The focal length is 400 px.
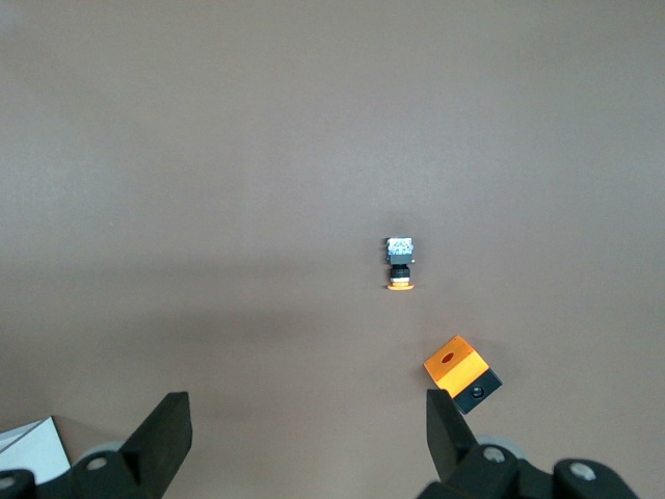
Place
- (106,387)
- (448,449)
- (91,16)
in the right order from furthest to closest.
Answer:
1. (106,387)
2. (91,16)
3. (448,449)

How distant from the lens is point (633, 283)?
0.615m

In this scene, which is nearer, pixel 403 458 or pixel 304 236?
pixel 304 236

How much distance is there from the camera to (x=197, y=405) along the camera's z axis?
62.7 cm

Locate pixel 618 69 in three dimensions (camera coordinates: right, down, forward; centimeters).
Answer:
(41.2, -26.4, 57.8)

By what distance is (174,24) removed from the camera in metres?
0.563

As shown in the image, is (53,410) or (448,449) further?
(53,410)

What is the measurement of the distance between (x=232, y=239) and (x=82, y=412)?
0.364 metres

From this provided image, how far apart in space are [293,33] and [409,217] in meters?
0.311

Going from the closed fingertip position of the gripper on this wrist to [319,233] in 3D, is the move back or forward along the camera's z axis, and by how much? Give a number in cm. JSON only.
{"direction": "forward", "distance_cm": 43.6}

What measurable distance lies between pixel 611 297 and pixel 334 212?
44.9 centimetres

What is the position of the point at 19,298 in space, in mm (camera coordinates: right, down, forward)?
(-479, 72, 603)

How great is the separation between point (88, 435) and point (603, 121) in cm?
92.1

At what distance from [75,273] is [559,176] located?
741 mm

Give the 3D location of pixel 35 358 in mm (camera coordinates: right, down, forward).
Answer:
(-461, 165, 614)

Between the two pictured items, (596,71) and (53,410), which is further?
(53,410)

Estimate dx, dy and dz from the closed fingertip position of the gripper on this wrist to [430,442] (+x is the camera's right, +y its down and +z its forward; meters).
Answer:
(0.045, 0.009, -0.020)

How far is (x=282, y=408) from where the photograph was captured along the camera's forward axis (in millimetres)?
630

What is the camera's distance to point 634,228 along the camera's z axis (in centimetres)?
60.5

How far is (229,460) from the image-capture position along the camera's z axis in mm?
638

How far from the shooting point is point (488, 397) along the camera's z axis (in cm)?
63.3

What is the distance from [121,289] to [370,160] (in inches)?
16.59

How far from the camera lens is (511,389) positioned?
0.632 metres

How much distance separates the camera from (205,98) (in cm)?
57.5

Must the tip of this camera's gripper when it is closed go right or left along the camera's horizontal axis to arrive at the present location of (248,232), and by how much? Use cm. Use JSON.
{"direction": "left", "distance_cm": 11.7}

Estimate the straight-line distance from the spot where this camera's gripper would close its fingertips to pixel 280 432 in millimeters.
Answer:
529

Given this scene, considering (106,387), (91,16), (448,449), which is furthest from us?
(106,387)
